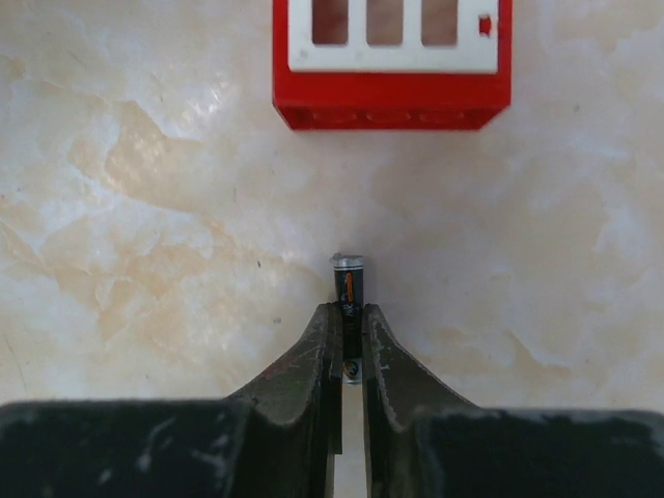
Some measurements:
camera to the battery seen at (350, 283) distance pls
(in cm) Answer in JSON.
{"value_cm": 14.3}
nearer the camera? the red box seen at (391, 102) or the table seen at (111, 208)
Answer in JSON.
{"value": "red box"}
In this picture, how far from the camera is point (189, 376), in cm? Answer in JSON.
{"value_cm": 15.8}
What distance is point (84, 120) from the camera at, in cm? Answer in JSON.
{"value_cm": 15.6}
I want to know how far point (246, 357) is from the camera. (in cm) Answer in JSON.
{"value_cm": 15.7}
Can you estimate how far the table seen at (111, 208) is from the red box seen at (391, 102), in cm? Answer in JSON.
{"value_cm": 10.1}
